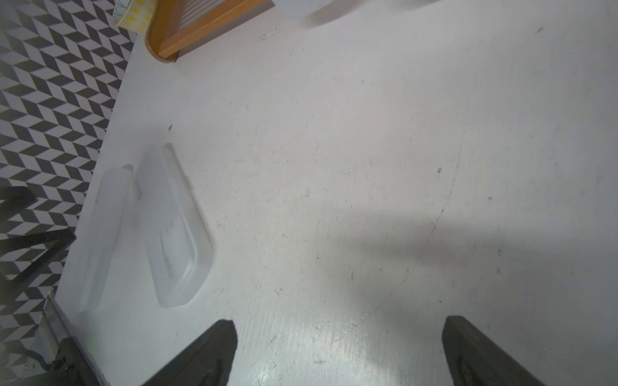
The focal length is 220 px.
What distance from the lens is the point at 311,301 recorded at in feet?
0.483

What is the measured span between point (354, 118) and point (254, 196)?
10.6cm

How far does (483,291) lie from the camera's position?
0.330ft

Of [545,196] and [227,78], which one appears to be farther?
[227,78]

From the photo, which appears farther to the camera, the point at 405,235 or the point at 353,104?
the point at 353,104

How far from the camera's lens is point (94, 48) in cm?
55.0

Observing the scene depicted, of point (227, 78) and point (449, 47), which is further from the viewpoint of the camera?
point (227, 78)

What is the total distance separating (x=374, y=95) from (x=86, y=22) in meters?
0.747

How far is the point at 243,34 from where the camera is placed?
0.266m

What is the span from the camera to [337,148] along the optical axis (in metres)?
0.162

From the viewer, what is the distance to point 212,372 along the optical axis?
0.081 m

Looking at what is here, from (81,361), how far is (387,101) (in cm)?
47.9

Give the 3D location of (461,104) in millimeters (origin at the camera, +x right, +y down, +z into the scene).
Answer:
(88, -47, 123)

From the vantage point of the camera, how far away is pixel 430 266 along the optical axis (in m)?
0.114

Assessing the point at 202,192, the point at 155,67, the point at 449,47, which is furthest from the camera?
the point at 155,67

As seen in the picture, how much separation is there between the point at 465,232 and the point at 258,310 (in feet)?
0.492

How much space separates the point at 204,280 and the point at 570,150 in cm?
26.7

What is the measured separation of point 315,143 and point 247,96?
0.112 metres

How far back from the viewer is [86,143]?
54.4 cm

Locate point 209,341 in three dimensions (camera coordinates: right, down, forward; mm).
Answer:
(-36, 50, 80)

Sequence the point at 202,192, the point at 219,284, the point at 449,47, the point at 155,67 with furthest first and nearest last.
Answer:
the point at 155,67, the point at 202,192, the point at 219,284, the point at 449,47

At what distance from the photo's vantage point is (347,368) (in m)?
0.126

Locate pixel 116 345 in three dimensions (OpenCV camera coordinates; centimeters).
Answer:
(-23.6, 17.4, 27.3)
